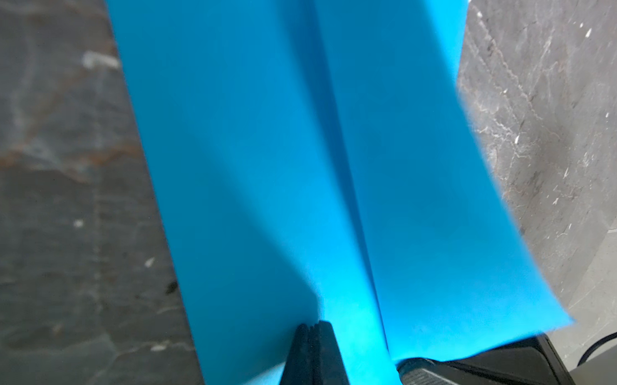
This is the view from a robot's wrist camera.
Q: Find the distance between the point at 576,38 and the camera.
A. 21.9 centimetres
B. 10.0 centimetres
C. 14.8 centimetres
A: C
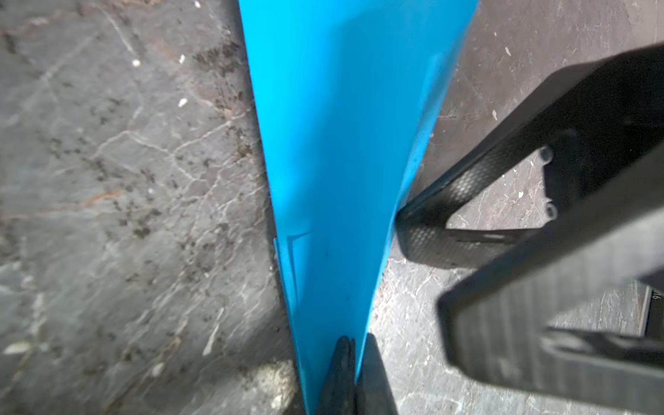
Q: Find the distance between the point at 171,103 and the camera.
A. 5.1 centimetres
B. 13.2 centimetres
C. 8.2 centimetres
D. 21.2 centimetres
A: C
